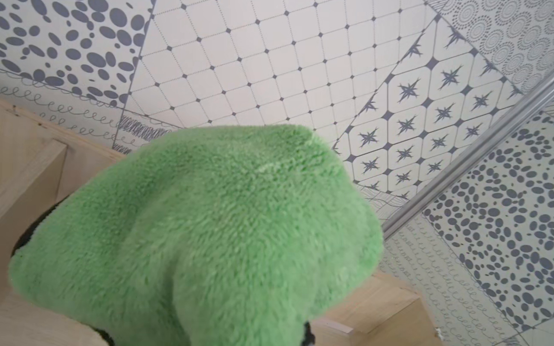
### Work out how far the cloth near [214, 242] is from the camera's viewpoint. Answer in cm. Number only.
7.0

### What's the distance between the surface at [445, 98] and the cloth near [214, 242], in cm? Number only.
71.7

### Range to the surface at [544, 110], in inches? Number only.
28.7

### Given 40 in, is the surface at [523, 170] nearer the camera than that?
yes

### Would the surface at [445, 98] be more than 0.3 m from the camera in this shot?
yes

